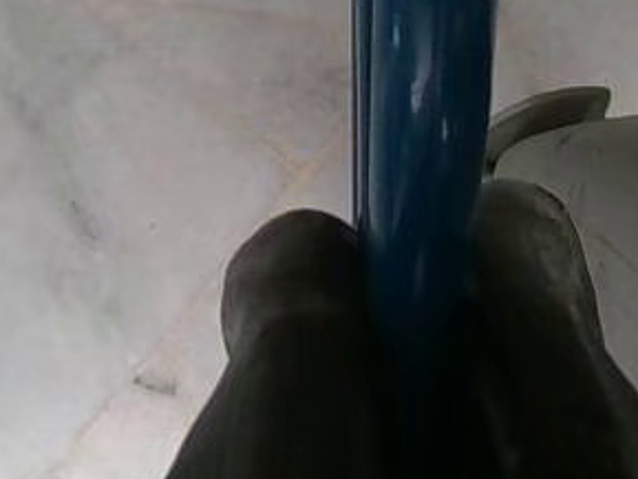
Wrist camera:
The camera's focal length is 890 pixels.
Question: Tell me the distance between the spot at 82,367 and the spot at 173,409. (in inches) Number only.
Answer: 2.7

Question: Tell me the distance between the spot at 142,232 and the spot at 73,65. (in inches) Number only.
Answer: 4.8

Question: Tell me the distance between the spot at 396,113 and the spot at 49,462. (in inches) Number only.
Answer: 25.2

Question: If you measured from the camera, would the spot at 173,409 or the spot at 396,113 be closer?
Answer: spot at 396,113

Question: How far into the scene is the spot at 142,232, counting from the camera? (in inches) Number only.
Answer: 24.0

